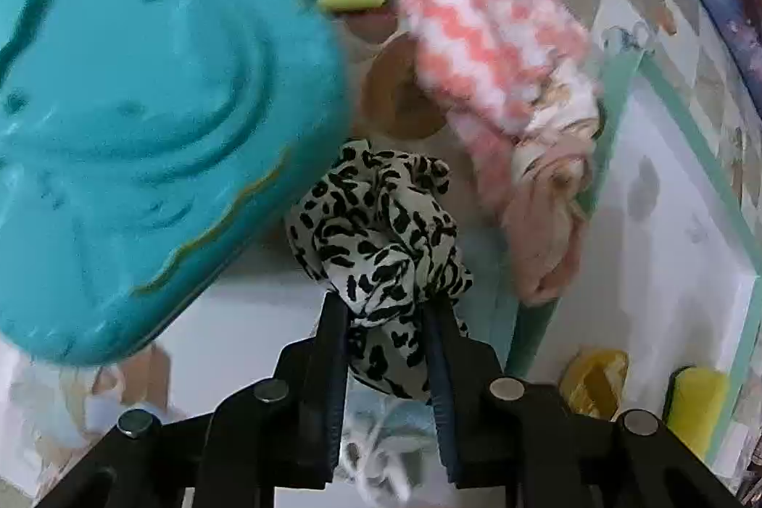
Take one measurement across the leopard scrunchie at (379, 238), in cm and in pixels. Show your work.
Physical size ≈ 5.4 cm
Edges: (285, 228), (463, 297)
Size in the image = √((463 − 285)² + (297 − 228)²) = 191 px
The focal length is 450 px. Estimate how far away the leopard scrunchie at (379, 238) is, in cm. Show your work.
Depth = focal length × physical size ÷ size in the image = 450 × 5.4 ÷ 191 = 12.7 cm
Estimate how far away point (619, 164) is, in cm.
23.3
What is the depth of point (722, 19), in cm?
34.4
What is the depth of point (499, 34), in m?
0.142
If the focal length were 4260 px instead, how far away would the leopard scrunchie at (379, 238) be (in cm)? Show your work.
Depth = focal length × physical size ÷ size in the image = 4260 × 5.4 ÷ 191 = 120.4 cm
